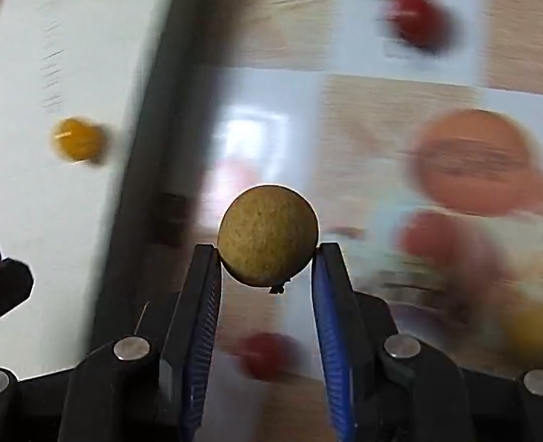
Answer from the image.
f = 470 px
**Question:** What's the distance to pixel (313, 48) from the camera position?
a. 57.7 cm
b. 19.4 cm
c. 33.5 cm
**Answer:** b. 19.4 cm

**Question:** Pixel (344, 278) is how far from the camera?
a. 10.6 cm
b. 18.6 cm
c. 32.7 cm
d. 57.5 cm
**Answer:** a. 10.6 cm

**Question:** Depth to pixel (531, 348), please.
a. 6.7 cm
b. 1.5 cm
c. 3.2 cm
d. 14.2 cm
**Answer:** d. 14.2 cm

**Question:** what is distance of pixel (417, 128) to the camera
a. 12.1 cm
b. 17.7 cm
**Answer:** b. 17.7 cm

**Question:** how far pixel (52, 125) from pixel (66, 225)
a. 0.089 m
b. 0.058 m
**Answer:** b. 0.058 m

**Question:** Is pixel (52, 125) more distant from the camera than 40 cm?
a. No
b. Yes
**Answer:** a. No

